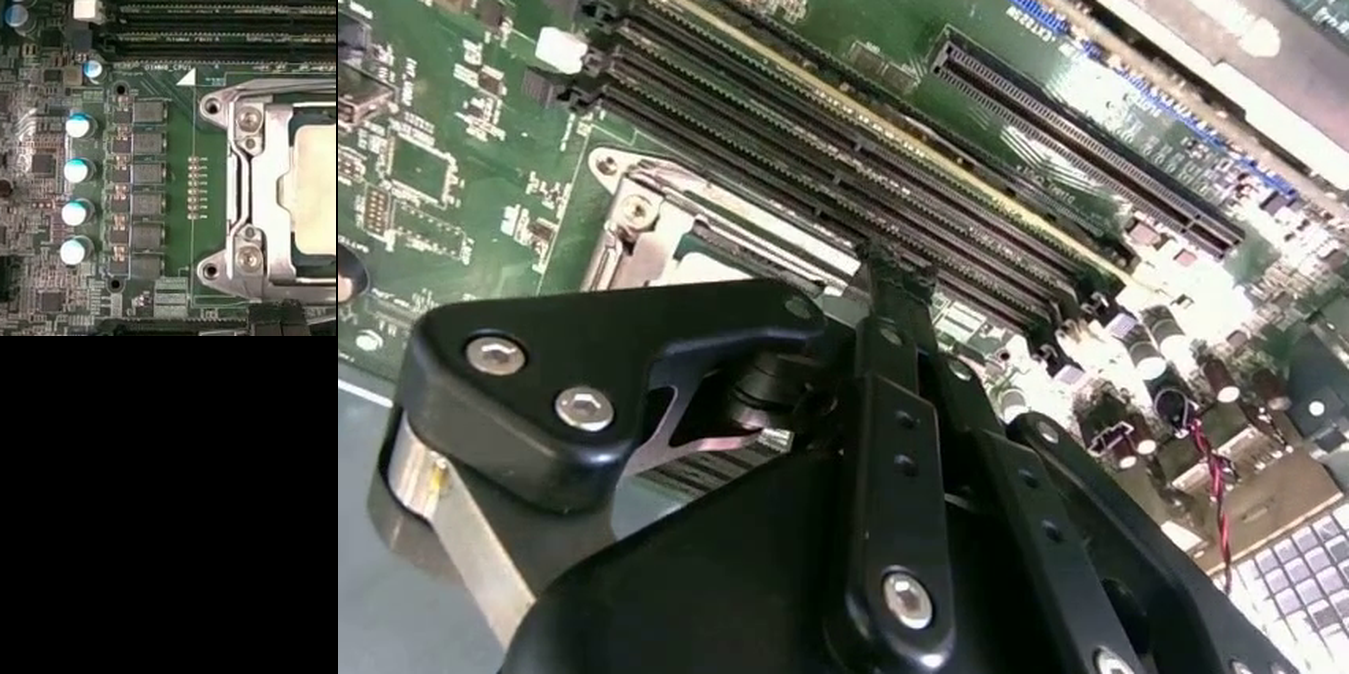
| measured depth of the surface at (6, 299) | 194mm |
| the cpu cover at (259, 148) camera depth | 182mm |
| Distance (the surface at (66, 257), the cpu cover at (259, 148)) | 72mm |
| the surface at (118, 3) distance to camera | 187mm |
